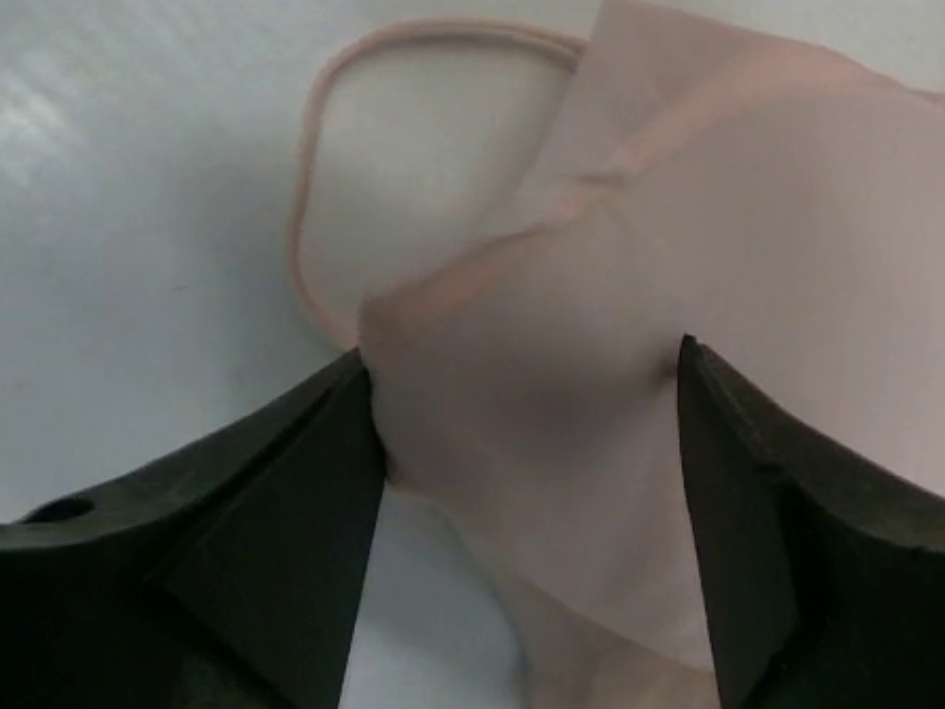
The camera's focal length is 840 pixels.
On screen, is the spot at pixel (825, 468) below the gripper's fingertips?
Yes.
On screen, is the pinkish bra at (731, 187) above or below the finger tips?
In the photo, the pinkish bra at (731, 187) is above the finger tips.
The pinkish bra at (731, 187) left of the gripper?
no
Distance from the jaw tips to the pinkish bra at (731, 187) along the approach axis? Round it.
2 centimetres along the approach axis.
